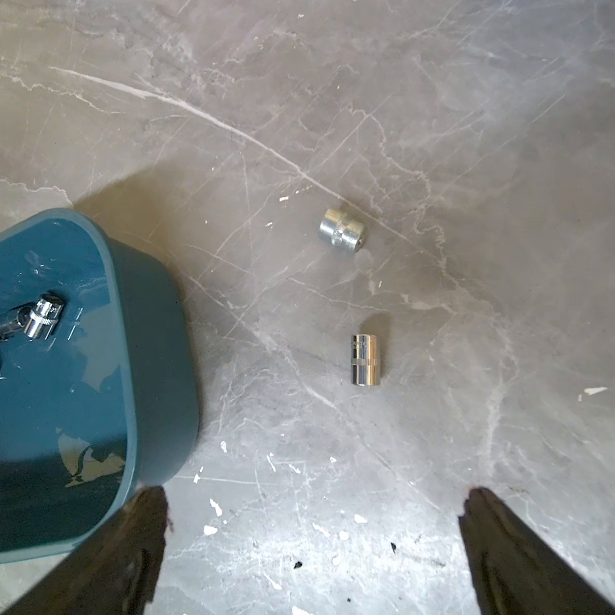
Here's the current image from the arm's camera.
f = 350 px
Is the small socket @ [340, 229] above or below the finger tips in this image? above
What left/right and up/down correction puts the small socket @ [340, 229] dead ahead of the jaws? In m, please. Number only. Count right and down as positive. [0.019, -0.039]
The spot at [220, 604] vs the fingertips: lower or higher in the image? lower
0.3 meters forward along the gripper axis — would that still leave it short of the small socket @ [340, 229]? no
